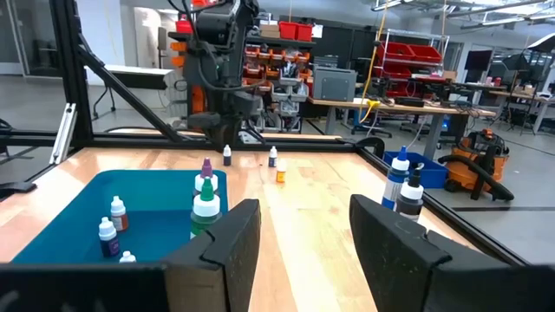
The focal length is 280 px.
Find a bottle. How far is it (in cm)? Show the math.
Location: (107, 230)
Edge pixels: (104, 216), (112, 256)
Apparent size = sqrt((112 - 104)**2 + (256 - 216)**2) = 41 px
True size ~ 5.1 cm
Distance from the camera = focal length * true size / apparent size = 280 * 5.1 / 41 = 34.8 cm
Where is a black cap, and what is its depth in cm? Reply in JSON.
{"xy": [414, 178], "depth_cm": 38.2}
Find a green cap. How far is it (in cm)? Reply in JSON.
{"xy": [206, 193], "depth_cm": 29.6}
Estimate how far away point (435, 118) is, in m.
2.81
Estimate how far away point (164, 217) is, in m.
0.43
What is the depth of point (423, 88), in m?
3.42
